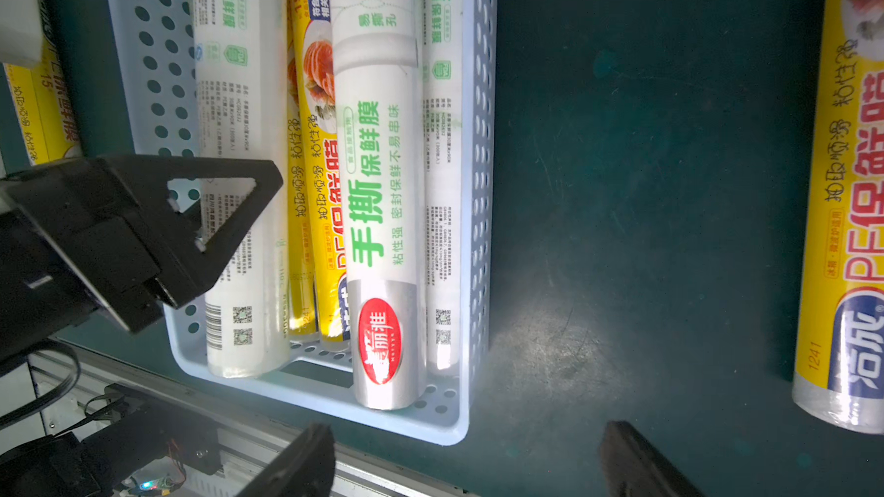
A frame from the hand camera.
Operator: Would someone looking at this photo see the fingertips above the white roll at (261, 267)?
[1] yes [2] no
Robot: [2] no
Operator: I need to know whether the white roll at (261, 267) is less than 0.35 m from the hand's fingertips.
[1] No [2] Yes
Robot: [2] Yes
